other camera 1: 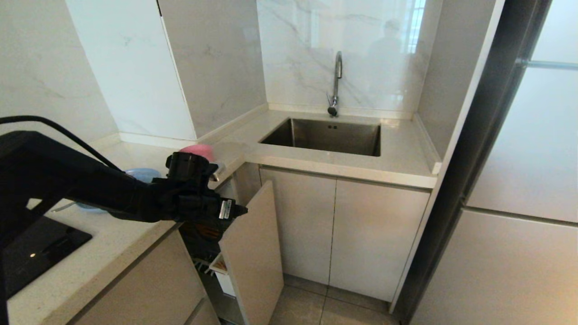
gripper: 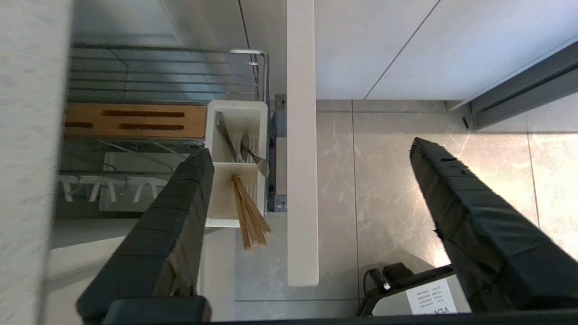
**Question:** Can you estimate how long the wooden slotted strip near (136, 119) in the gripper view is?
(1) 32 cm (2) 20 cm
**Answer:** 2

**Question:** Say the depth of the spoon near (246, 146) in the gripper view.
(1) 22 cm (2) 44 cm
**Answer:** 2

